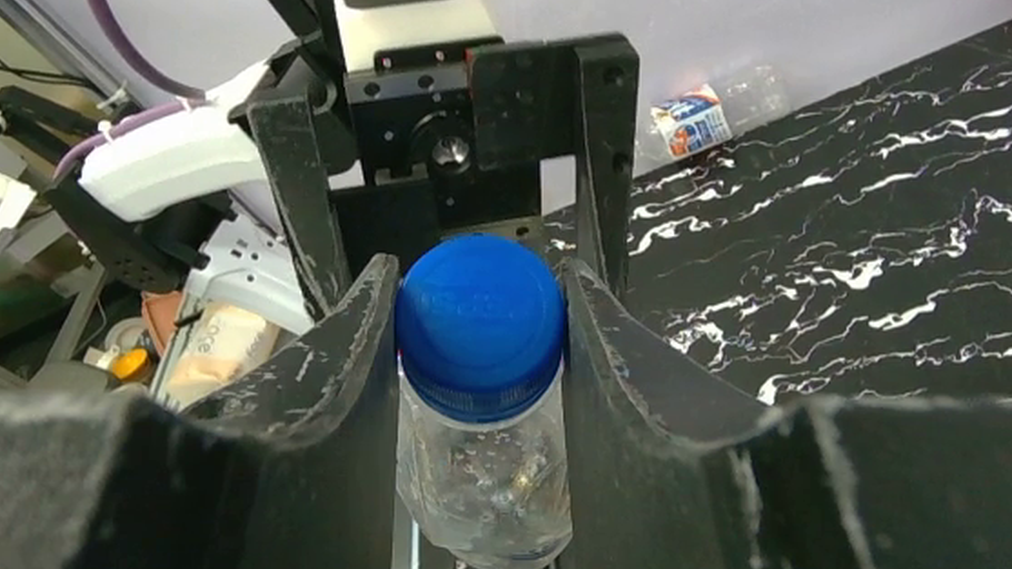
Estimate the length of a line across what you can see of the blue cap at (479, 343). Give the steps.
True size ≈ 3.2 cm
Endpoints: (479, 235), (479, 420)
Apparent size = 420 - 235 = 185 px
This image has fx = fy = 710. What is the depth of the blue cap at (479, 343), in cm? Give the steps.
Depth = focal length × true size / apparent size = 710 × 3.2 / 185 = 12.3 cm
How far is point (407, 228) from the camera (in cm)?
29.1
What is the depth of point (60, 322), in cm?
279.8
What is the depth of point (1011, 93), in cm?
68.2
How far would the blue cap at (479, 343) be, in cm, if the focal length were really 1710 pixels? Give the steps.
Depth = focal length × true size / apparent size = 1710 × 3.2 / 185 = 29.6 cm
